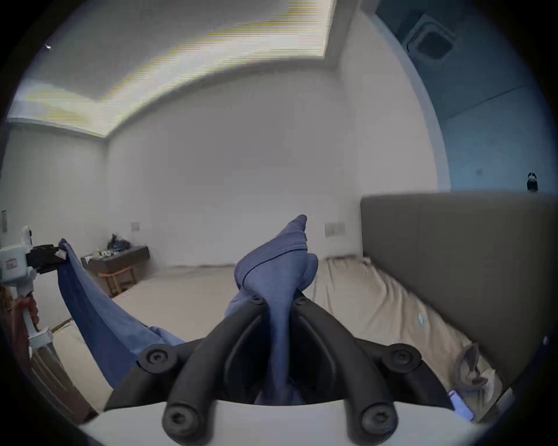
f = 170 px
| Euclidean distance the surface at <202, 139> to the surface at <224, 112> | 33 cm |
| the surface at <224, 112> depth value | 130 cm |
| camera depth of the surface at <247, 177> | 136 cm |
| camera depth of the surface at <224, 181> | 138 cm |
| the surface at <247, 108> observed depth | 128 cm |
| distance from camera to the surface at <202, 139> | 134 cm |
